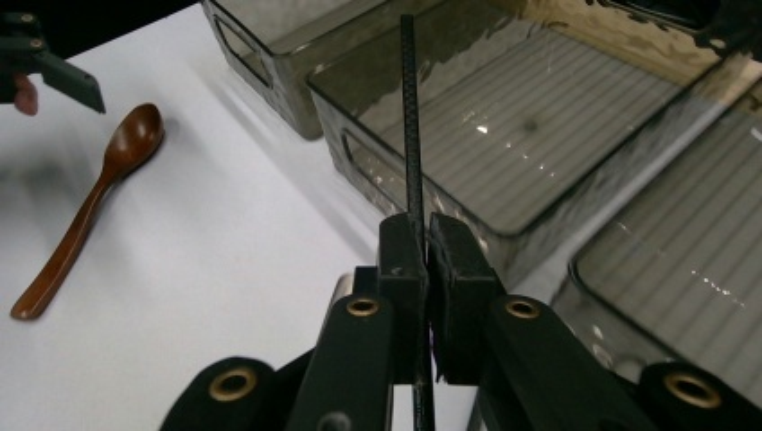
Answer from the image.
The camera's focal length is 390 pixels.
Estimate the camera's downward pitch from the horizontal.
55°
